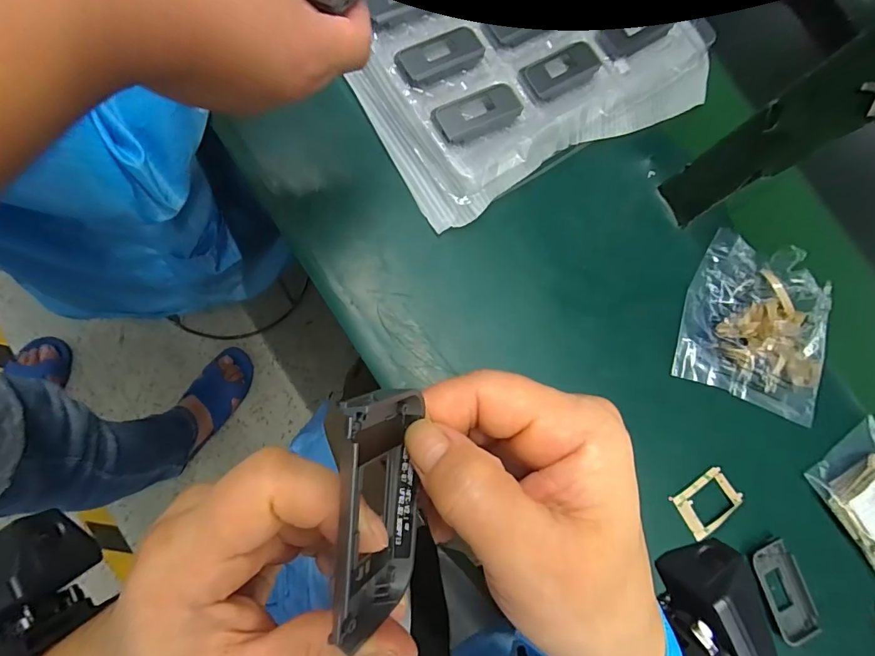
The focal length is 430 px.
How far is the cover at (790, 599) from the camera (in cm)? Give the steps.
Endpoints: (766, 545), (806, 642)
Real size ≈ 8.7 cm
Size in pixels = √((806 - 766)² + (642 - 545)²) = 105 px
Distance from the camera = focal length · real size / size in pixels = 430 · 8.7 / 105 = 35.6 cm
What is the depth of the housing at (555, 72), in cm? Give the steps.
Endpoints: (527, 89), (596, 54)
Real size ≈ 6.8 cm
Size in pixels = √((596 - 527)² + (89 - 54)²) = 77 px
Distance from the camera = focal length · real size / size in pixels = 430 · 6.8 / 77 = 38.0 cm
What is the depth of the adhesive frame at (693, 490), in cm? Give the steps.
Endpoints: (688, 529), (741, 492)
Real size ≈ 5.4 cm
Size in pixels = √((741 - 688)² + (529 - 492)²) = 65 px
Distance from the camera = focal length · real size / size in pixels = 430 · 5.4 / 65 = 35.7 cm
